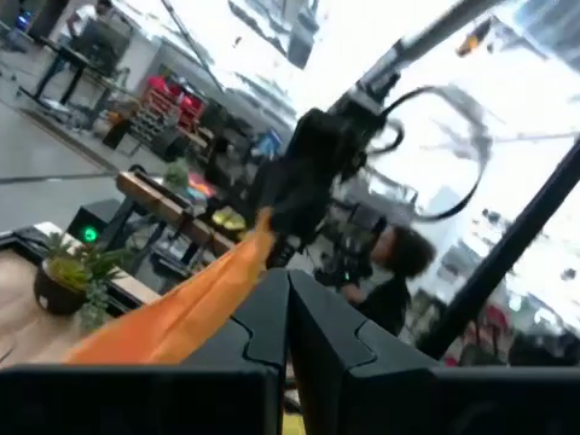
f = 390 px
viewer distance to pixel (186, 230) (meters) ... 1.7
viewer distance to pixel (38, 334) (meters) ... 0.5
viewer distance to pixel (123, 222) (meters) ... 1.9
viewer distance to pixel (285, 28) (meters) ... 4.5
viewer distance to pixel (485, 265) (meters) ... 0.7
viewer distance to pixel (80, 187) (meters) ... 3.6
